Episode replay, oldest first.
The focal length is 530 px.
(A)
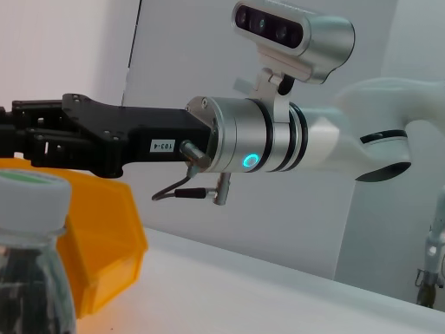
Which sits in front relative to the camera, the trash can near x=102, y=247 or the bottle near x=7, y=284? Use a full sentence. The nearer to the camera, of the trash can near x=102, y=247 and the bottle near x=7, y=284, is the bottle.
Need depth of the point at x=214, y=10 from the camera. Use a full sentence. The camera sees the point at x=214, y=10 at a depth of 86.2 cm.
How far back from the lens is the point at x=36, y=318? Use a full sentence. Seen from the camera, the point at x=36, y=318 lies at a depth of 19.1 cm.
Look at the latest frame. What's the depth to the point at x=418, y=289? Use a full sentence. The distance from the camera to the point at x=418, y=289 is 248.2 cm.
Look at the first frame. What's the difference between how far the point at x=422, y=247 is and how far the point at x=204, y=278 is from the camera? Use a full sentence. The extra depth of the point at x=422, y=247 over the point at x=204, y=278 is 179.8 cm.
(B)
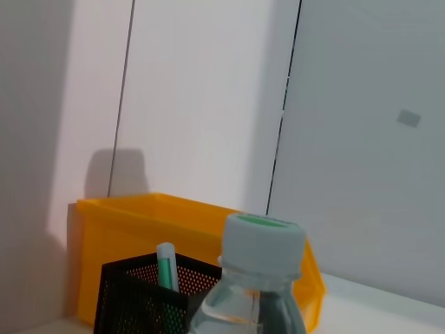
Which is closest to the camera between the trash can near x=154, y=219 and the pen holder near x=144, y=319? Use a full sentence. Between the trash can near x=154, y=219 and the pen holder near x=144, y=319, the one closer to the camera is the pen holder.
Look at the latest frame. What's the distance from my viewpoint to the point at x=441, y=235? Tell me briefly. The camera depth at the point at x=441, y=235 is 80.6 cm.
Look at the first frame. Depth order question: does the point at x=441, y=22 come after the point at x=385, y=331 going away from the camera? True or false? True.
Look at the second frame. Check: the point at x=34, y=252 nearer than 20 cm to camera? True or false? False.
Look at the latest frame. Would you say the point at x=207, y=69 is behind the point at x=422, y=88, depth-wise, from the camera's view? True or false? False.
